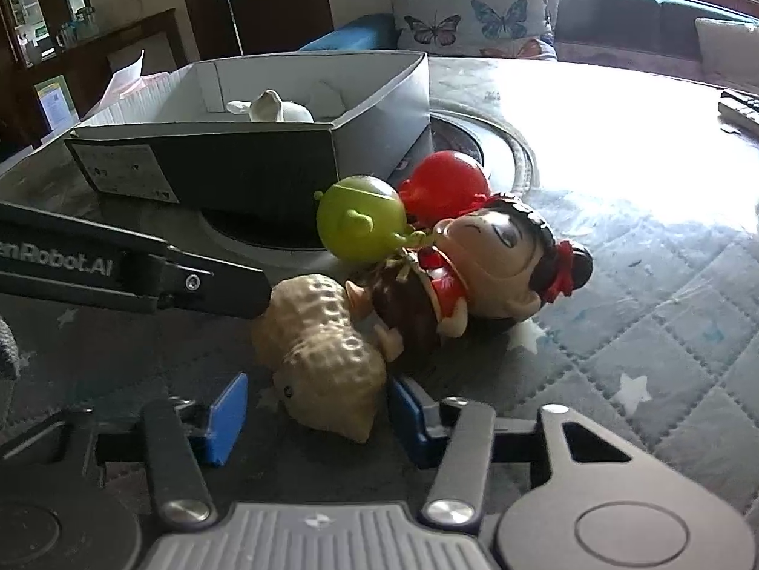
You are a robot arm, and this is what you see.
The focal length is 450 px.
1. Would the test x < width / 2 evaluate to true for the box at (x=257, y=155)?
Yes.
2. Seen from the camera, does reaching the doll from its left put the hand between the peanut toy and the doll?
Yes.
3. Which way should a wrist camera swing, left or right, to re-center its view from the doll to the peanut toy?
Left.
